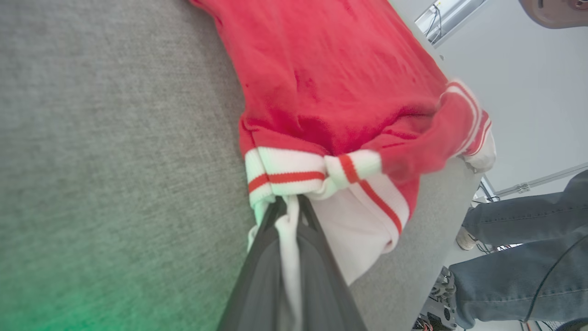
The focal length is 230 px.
As seen in the photo, which lies farther from the camera: the point at [334, 288] or the point at [444, 282]? Answer in a sentence. Checking the point at [334, 288] against the point at [444, 282], the farther from the camera turns out to be the point at [444, 282].
Depth reading at the point at [138, 314] in m? Use a full sentence. The distance from the camera to the point at [138, 314] comes out to 0.060m.
camera to the point at [212, 159] longer than camera to the point at [359, 35]? No
distance from camera to the point at [181, 37] in m? Tell me briefly. The point at [181, 37] appears at a camera distance of 0.092m.
Looking at this photo, what's the depth of the point at [229, 267] in m? Tell me briefly. The point at [229, 267] lies at roughly 0.077m from the camera.
